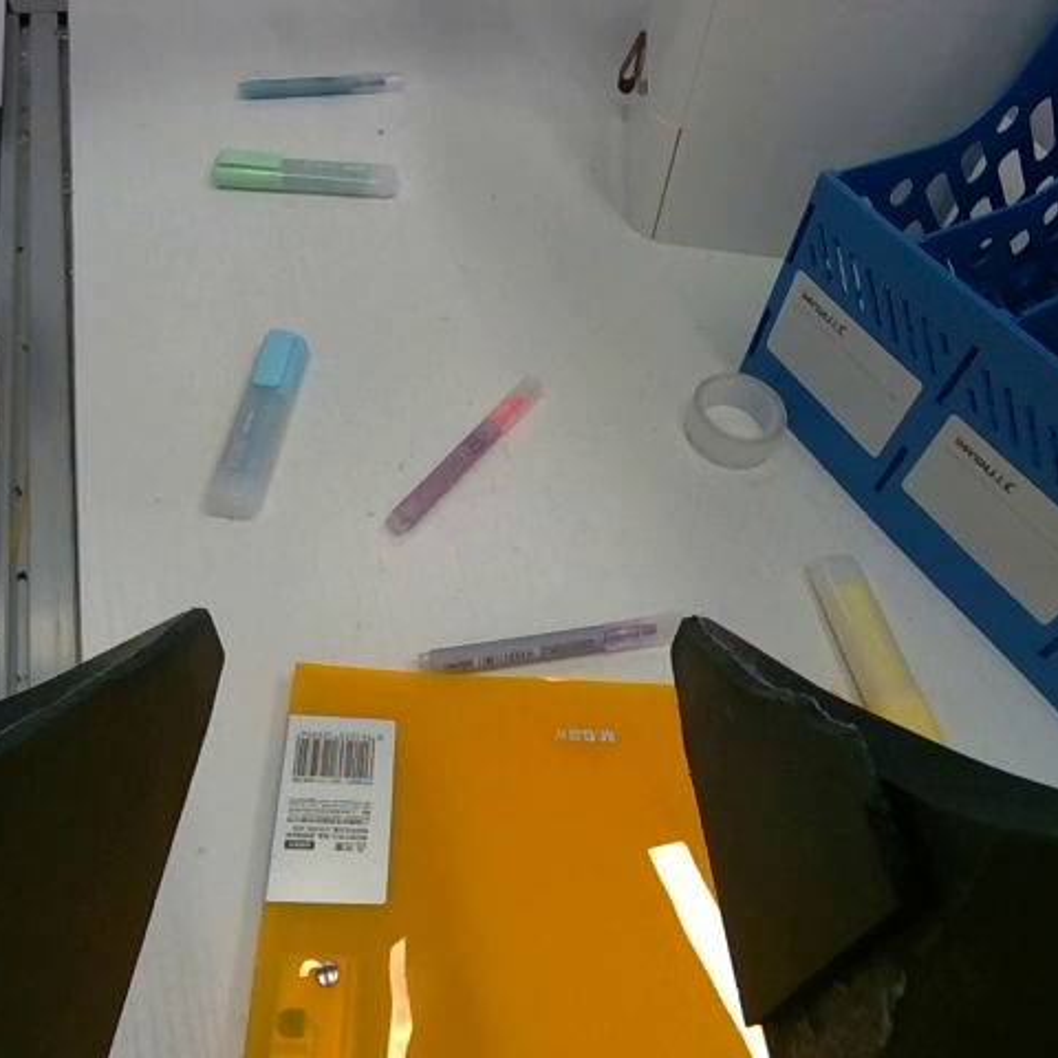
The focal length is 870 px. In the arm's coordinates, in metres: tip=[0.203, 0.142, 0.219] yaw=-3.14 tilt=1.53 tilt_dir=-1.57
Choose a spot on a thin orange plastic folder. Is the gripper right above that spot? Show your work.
Thin orange plastic folder: pixel (547, 920)
Where the gripper would land: (413, 918)
Error right in the image ≈ 0.048 m
Error up in the image ≈ 0.001 m
Image right, in the arm's axes = (cos(yaw), sin(yaw)) = (cos(-3.14), sin(-3.14)) = (-1.000, -0.002)
Image up, in the arm's axes = (-sin(yaw), cos(yaw)) = (0.002, -1.000)
Move = error right × image right + error up × image up = 0.048 × (-1.000, -0.002) + 0.001 × (0.002, -1.000) = (-0.048, -0.001) m
New position = tip + move = (0.203, 0.142) + (-0.048, -0.001) = (0.155, 0.141) m
Distance to move = √((-0.048)² + (-0.001)²) = 0.048 m
Lined up (within 0.02 m)? 0.048 ≥ 0.02, so no
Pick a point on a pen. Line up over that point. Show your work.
Pen: pixel (512, 408)
Where the gripper would land: (413, 918)
Error right in the image ≈ 0.037 m
Error up in the image ≈ 0.254 m
Image right, in the arm's axes = (cos(yaw), sin(yaw)) = (cos(-3.14), sin(-3.14)) = (-1.000, -0.002)
Image up, in the arm's axes = (-sin(yaw), cos(yaw)) = (0.002, -1.000)
Move = error right × image right + error up × image up = 0.037 × (-1.000, -0.002) + 0.254 × (0.002, -1.000) = (-0.036, -0.254) m
New position = tip + move = (0.203, 0.142) + (-0.036, -0.254) = (0.167, -0.112) m
Distance to move = √((-0.036)² + (-0.254)²) = 0.257 m
Lined up already (within 0.02 m)? 0.257 ≥ 0.02, so no
